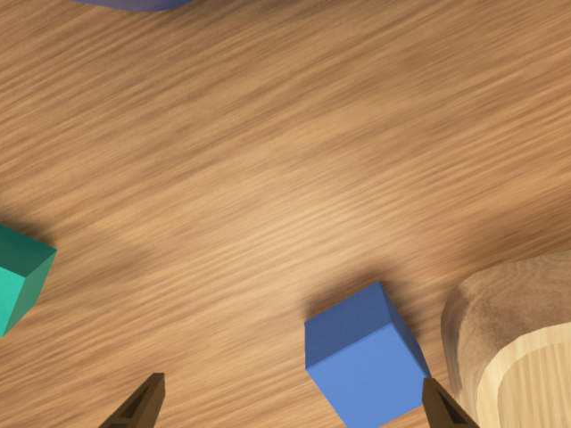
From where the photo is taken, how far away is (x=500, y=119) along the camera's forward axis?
203mm

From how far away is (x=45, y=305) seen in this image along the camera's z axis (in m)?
0.23

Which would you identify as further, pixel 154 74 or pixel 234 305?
pixel 234 305

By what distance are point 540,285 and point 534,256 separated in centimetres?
2.4

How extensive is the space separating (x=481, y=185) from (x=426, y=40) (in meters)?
0.06

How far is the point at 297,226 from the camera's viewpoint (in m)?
0.22

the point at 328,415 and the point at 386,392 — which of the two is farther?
the point at 328,415

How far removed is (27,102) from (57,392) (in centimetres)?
12.6

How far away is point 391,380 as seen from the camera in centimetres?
19.7

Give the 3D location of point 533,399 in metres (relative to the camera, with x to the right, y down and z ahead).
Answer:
(0.109, 0.081, 0.236)

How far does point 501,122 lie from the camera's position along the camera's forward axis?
20.3 cm

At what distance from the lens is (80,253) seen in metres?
0.22

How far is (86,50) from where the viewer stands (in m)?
0.20

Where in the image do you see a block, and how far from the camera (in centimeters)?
(365, 359), 19.5 centimeters

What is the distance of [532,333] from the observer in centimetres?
17.4

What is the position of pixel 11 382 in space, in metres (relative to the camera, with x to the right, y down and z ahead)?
(-0.119, 0.073, 0.243)

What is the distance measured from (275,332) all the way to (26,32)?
5.85 inches
